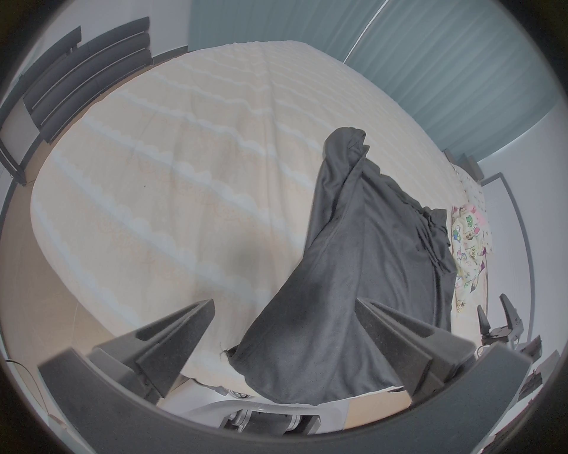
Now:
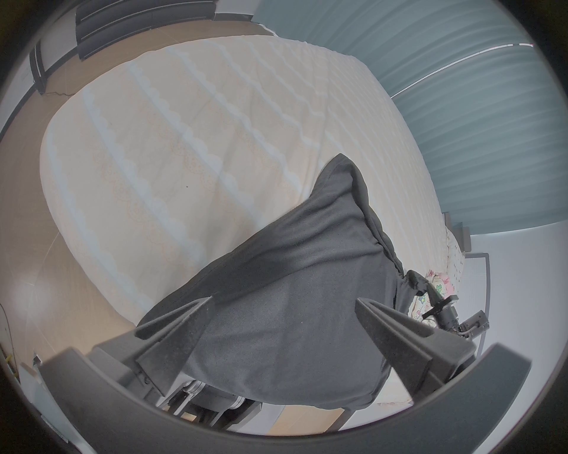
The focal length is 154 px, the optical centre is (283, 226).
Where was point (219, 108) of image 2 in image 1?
[163, 116]
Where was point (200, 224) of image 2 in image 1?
[162, 214]
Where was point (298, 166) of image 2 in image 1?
[254, 133]
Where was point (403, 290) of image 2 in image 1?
[433, 232]
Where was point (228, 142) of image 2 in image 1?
[176, 137]
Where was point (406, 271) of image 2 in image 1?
[430, 211]
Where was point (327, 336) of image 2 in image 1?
hidden
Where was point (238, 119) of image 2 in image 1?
[182, 118]
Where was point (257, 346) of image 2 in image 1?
[267, 343]
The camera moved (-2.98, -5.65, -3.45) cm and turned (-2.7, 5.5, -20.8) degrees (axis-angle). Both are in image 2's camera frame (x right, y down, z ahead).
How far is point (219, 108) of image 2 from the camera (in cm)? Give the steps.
Same point in image 1: (163, 116)
Lens distortion: too large to triangulate
Depth by eye ≈ 16.6 cm
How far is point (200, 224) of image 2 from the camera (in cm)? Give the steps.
Same point in image 1: (162, 214)
Lens distortion: too large to triangulate
Depth by eye ≈ 14.5 cm
